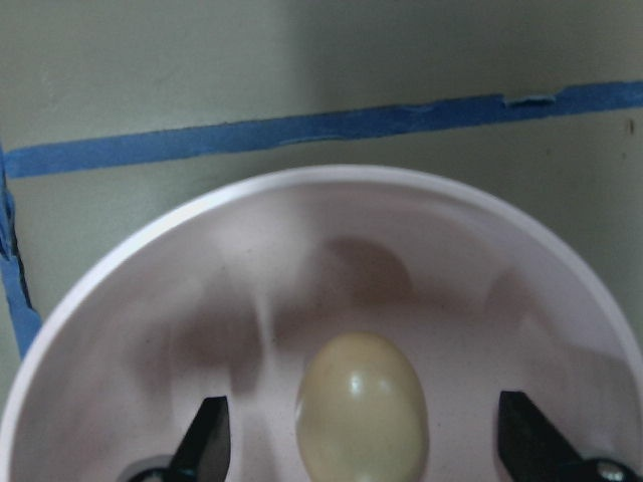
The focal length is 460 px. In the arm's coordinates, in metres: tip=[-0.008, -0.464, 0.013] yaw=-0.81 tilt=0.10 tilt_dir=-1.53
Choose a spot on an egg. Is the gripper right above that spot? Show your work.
Egg: at (362, 406)
Where the gripper would land: (360, 409)
Error right in the image: about -0.002 m
Error up in the image: about 0.008 m
Image right, in the arm's axes = (cos(yaw), sin(yaw)) = (cos(-0.81), sin(-0.81)) = (0.689, -0.724)
Image up, in the arm's axes = (-sin(yaw), cos(yaw)) = (0.724, 0.689)
Move = error right * image right + error up * image up = -0.002 * (0.689, -0.724) + 0.008 * (0.724, 0.689) = (0.004, 0.007) m
Goal = tip + move = (-0.008, -0.464) + (0.004, 0.007) = (-0.004, -0.457) m
Distance to move = sqrt(0.004^2 + 0.007^2) = 0.008 m
Lined up (within 0.02 m)? 0.008 < 0.02, so yes
